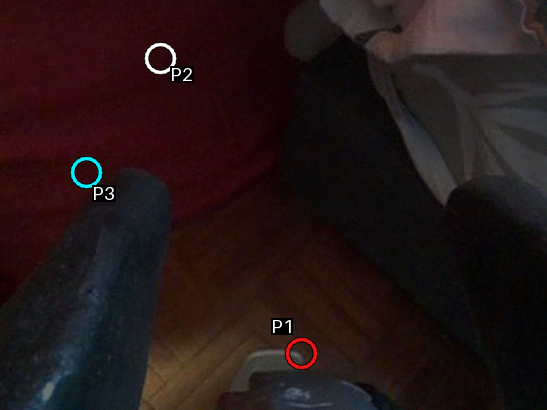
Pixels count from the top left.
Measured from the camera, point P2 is forty centimetres away.
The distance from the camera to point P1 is fifty-six centimetres.
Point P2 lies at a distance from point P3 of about eleven centimetres.
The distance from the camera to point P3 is forty-three centimetres.
